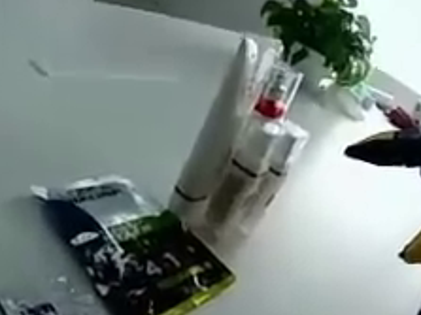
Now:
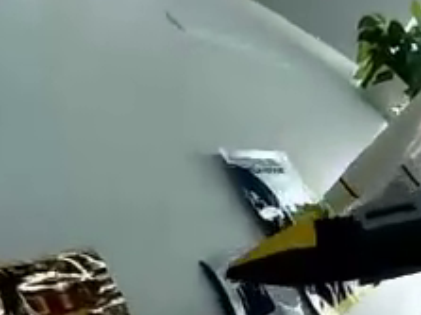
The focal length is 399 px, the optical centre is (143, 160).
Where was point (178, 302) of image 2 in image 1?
out of view
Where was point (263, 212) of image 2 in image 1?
[75, 239]
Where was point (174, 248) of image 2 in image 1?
out of view
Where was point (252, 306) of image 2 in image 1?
out of view
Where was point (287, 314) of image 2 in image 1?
out of view
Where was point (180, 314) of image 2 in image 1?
out of view
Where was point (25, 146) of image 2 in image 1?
out of view
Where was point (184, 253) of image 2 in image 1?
out of view
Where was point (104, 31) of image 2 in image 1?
out of view
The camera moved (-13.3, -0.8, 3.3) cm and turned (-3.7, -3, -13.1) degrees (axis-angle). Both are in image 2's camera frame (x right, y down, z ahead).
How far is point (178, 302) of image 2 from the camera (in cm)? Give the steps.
Same point in image 1: out of view, so can't triangulate
Depth ~ 18.7 cm
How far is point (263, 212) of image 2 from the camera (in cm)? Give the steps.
Same point in image 1: (75, 239)
Lens distortion: too large to triangulate
Depth ~ 27.6 cm
